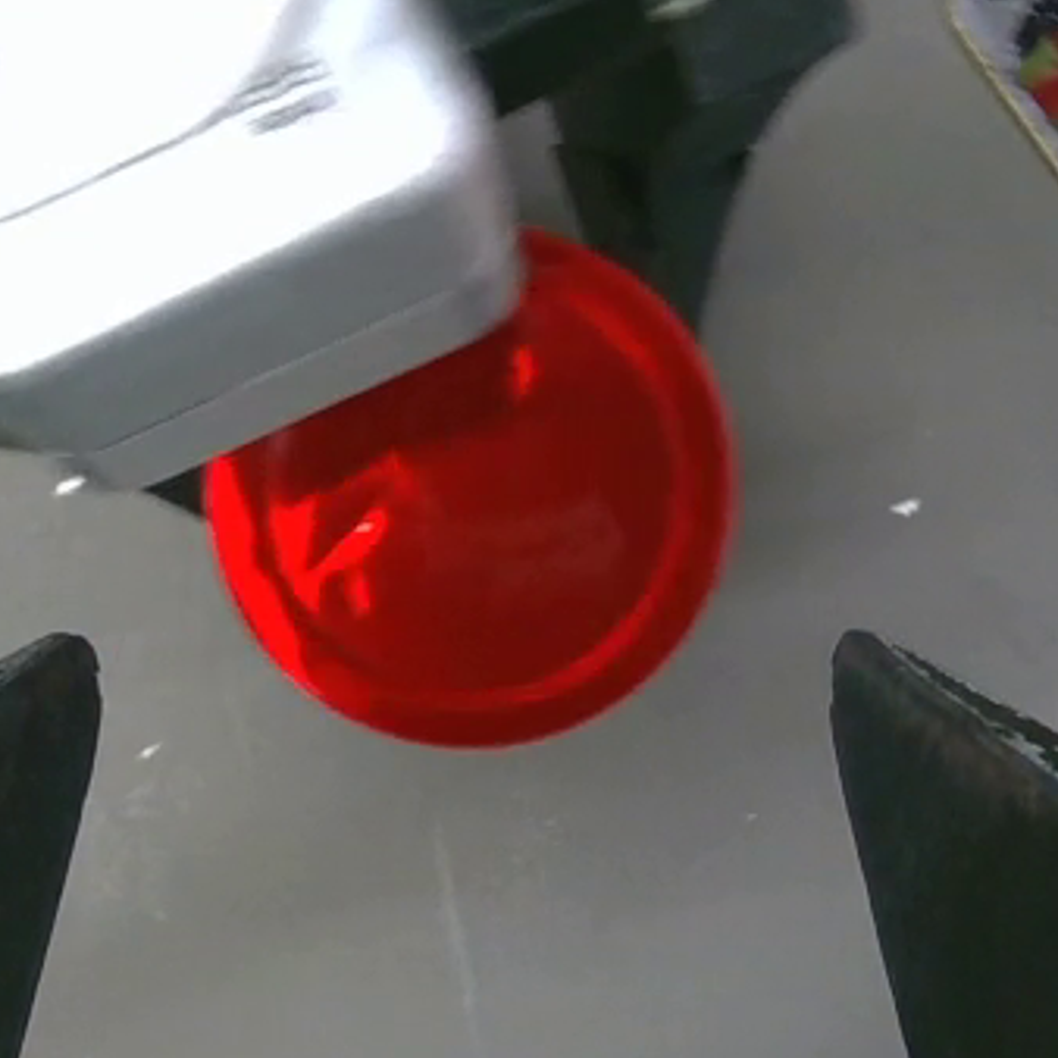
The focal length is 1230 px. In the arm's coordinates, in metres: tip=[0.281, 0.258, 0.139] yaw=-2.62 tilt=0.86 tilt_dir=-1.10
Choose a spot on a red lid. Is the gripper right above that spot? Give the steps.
Red lid: pixel (471, 555)
Where the gripper would land: (463, 671)
Error right in the image ≈ 0.001 m
Error up in the image ≈ 0.013 m
Image right, in the arm's axes = (cos(yaw), sin(yaw)) = (cos(-2.62), sin(-2.62)) = (-0.867, -0.498)
Image up, in the arm's axes = (-sin(yaw), cos(yaw)) = (0.498, -0.867)
Move = error right · image right + error up · image up = 0.001 · (-0.867, -0.498) + 0.013 · (0.498, -0.867) = (0.006, -0.012) m
Target = tip + move = (0.281, 0.258) + (0.006, -0.012) = (0.287, 0.246) m
Length of the move = √(0.006² + (-0.012)²) = 0.013 m
Lined up (within 0.02 m)? 0.013 < 0.02, so yes
